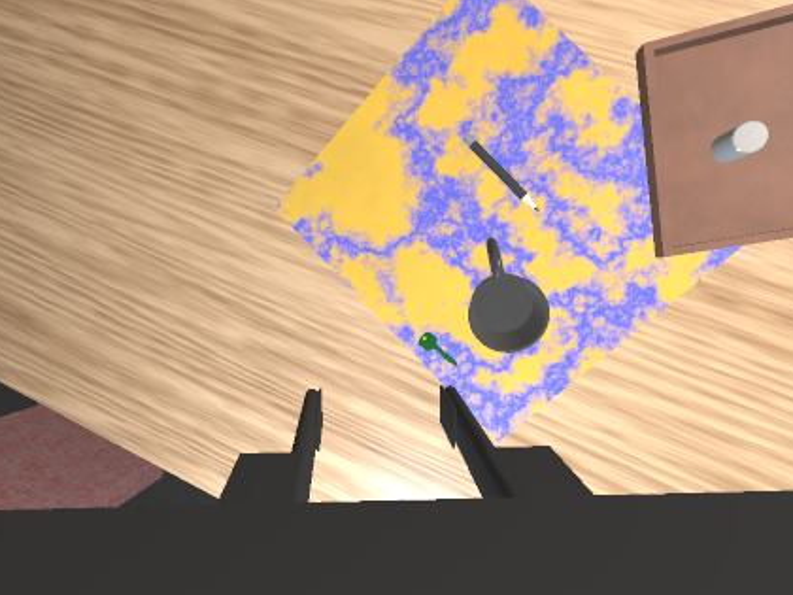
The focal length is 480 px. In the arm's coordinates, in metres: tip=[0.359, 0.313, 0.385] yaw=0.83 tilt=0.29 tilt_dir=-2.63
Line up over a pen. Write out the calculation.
Pen: pixel (499, 170)
Where the gripper would land: (452, 305)
Offset right in the picture: about 0.048 m
Offset up in the picture: about 0.140 m
Picture right, in the arm's axes = (cos(yaw), sin(yaw)) = (cos(0.83), sin(0.83)) = (0.675, 0.738)
Picture up, in the arm's axes = (-sin(yaw), cos(yaw)) = (-0.738, 0.675)
Move = offset right * picture right + offset up * picture up = 0.048 * (0.675, 0.738) + 0.140 * (-0.738, 0.675) = (-0.071, 0.130) m
Target = tip + move = (0.359, 0.313) + (-0.071, 0.130) = (0.288, 0.443) m
Distance to move = sqrt((-0.071)^2 + 0.130^2) = 0.148 m
Lined up before moving (within 0.02 m)? 0.148 >= 0.02, so no
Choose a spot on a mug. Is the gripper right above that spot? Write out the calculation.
Mug: pixel (506, 308)
Where the gripper would land: (452, 305)
Offset right in the picture: about 0.059 m
Offset up in the picture: about -0.003 m
Picture right, in the arm's axes = (cos(yaw), sin(yaw)) = (cos(0.83), sin(0.83)) = (0.675, 0.738)
Picture up, in the arm's axes = (-sin(yaw), cos(yaw)) = (-0.738, 0.675)
Move = offset right * picture right + offset up * picture up = 0.059 * (0.675, 0.738) + (-0.003) * (-0.738, 0.675) = (0.042, 0.042) m
Target = tip + move = (0.359, 0.313) + (0.042, 0.042) = (0.401, 0.355) m
Distance to move = sqrt(0.042^2 + 0.042^2) = 0.059 m
Lined up (within 0.02 m)? 0.059 >= 0.02, so no
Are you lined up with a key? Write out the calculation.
Key: pixel (431, 344)
Where the gripper would land: (452, 305)
Offset right in the picture: about -0.022 m
Offset up in the picture: about -0.044 m
Picture right, in the arm's axes = (cos(yaw), sin(yaw)) = (cos(0.83), sin(0.83)) = (0.675, 0.738)
Picture up, in the arm's axes = (-sin(yaw), cos(yaw)) = (-0.738, 0.675)
Move = offset right * picture right + offset up * picture up = -0.022 * (0.675, 0.738) + (-0.044) * (-0.738, 0.675) = (0.018, -0.046) m
Target = tip + move = (0.359, 0.313) + (0.018, -0.046) = (0.377, 0.267) m
Distance to move = sqrt(0.018^2 + (-0.046)^2) = 0.049 m
Lined up (within 0.02 m)? 0.049 >= 0.02, so no
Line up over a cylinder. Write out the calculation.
Cylinder: pixel (739, 142)
Where the gripper would land: (452, 305)
Offset right in the picture: about 0.243 m
Offset up in the picture: about 0.142 m
Picture right, in the arm's axes = (cos(yaw), sin(yaw)) = (cos(0.83), sin(0.83)) = (0.675, 0.738)
Picture up, in the arm's axes = (-sin(yaw), cos(yaw)) = (-0.738, 0.675)
Move = offset right * picture right + offset up * picture up = 0.243 * (0.675, 0.738) + 0.142 * (-0.738, 0.675) = (0.059, 0.275) m
Target = tip + move = (0.359, 0.313) + (0.059, 0.275) = (0.418, 0.588) m
Distance to move = sqrt(0.059^2 + 0.275^2) = 0.281 m
Lined up before moving (within 0.02 m)? 0.281 >= 0.02, so no
